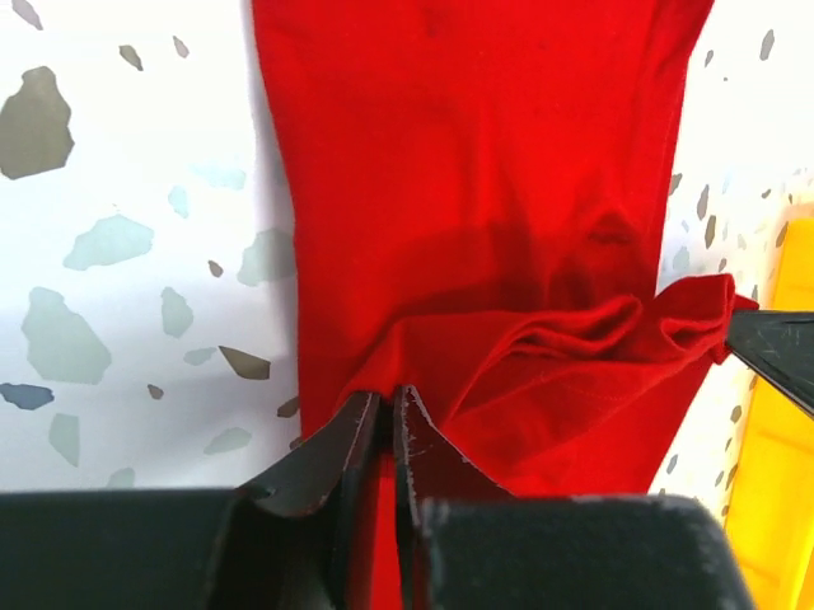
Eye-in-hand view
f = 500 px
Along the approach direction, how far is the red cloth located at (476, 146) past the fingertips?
7.2 centimeters.

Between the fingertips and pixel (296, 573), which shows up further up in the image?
The fingertips are further up in the image.

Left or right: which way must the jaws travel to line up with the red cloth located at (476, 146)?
Easy: right.

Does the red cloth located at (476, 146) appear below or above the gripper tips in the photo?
The red cloth located at (476, 146) appears above the gripper tips in the photo.

